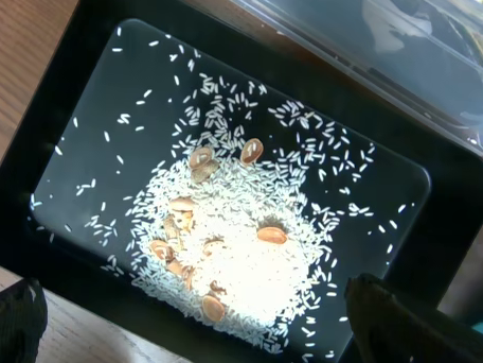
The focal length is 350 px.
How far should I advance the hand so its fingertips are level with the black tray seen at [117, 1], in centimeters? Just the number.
17.5
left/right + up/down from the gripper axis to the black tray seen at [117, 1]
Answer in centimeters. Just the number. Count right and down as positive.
-4.8, -7.4
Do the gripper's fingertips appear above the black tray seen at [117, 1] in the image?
no
